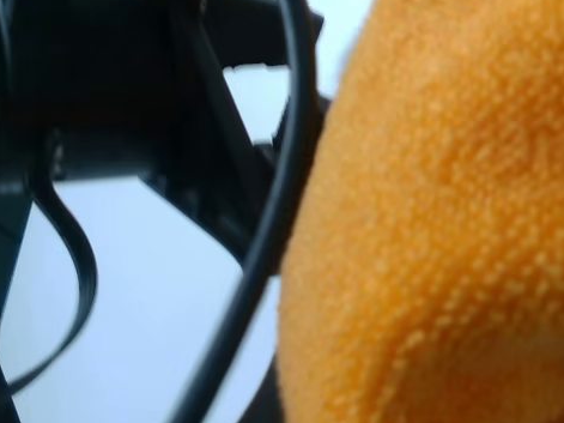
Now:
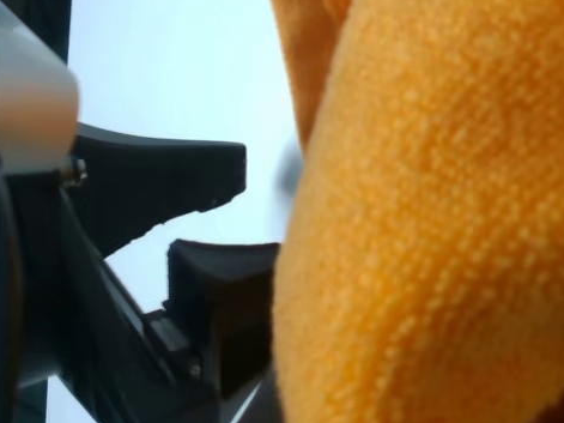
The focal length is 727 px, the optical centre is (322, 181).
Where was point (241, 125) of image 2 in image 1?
out of view
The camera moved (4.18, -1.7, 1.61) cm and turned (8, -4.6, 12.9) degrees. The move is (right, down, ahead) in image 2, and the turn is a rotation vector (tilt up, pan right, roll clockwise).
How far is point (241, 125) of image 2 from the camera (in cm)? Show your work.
In image 1: out of view, so can't triangulate
Depth ≈ 26.7 cm
